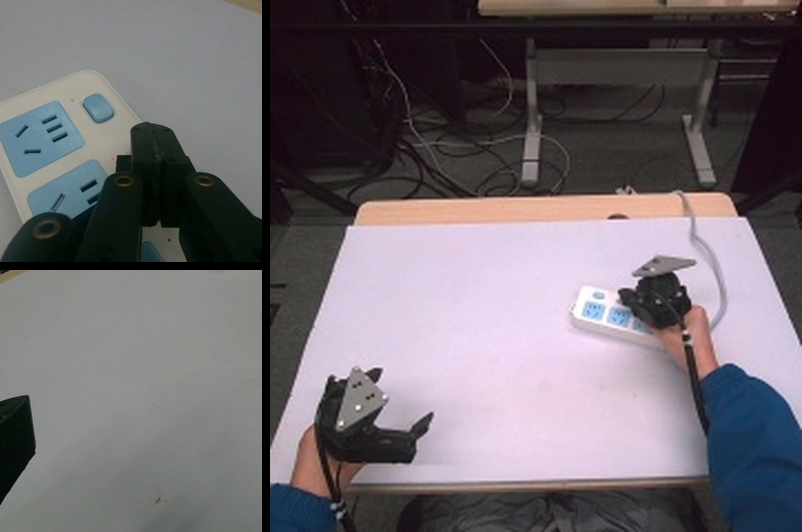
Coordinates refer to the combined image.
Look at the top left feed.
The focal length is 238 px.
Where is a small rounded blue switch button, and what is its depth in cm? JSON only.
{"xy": [98, 107], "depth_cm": 12.7}
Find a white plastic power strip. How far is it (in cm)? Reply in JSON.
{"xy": [33, 158], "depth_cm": 11.0}
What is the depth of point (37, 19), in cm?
22.4
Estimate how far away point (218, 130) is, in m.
0.16
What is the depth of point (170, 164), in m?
0.07
